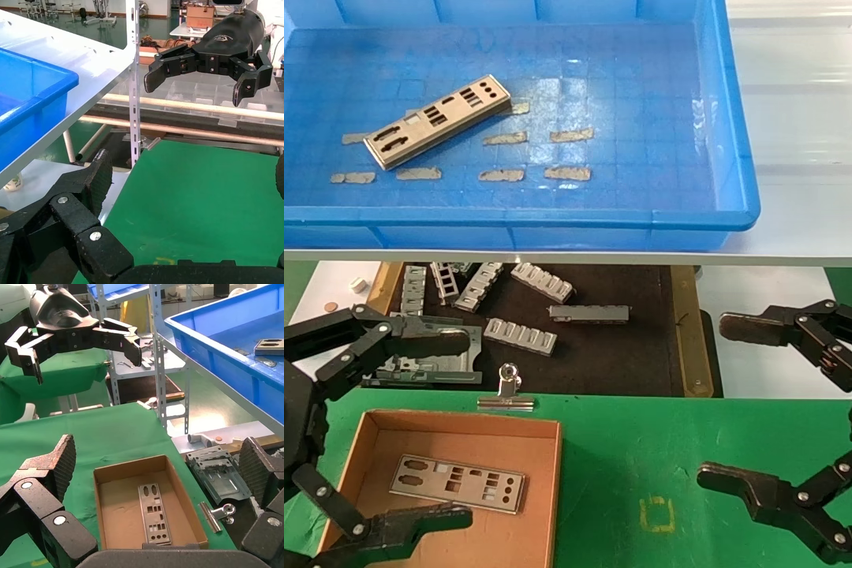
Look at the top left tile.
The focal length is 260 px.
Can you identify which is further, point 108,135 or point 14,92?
point 108,135

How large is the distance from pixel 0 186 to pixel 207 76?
112.8cm

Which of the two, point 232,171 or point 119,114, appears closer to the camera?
point 232,171

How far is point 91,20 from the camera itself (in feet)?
17.665

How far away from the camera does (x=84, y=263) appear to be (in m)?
0.090

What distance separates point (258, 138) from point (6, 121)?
2.821 ft

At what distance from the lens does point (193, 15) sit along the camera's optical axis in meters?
3.422

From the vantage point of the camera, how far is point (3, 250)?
90mm

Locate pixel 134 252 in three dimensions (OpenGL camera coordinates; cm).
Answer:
(-1.3, -21.5, -50.6)

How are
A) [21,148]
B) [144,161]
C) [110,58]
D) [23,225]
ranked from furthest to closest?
1. [144,161]
2. [110,58]
3. [21,148]
4. [23,225]

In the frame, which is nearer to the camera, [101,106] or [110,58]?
[110,58]

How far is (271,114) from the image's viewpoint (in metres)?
0.881

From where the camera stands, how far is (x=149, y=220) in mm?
566

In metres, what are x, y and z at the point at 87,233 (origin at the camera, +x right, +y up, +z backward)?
(-0.018, -0.032, -0.092)

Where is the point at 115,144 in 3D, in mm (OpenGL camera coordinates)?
(-144, -16, -1519)

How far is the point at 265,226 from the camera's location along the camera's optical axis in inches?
20.74

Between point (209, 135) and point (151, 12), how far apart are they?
188.66 inches

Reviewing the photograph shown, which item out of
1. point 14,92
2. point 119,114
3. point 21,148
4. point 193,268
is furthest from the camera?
point 119,114

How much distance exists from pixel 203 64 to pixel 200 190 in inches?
14.81

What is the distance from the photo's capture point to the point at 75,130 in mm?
2193

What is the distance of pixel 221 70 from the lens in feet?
1.077

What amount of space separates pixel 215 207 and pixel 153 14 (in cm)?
522.1

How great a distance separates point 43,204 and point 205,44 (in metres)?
0.305
